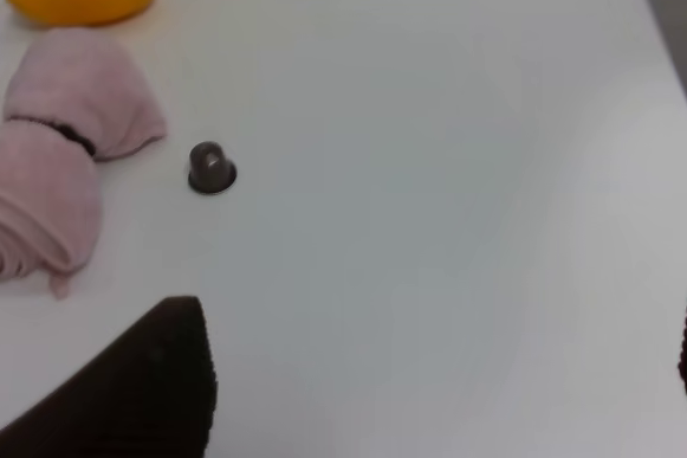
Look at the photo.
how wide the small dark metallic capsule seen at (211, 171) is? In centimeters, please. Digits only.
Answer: 2.3
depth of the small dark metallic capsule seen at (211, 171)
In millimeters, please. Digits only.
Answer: 372
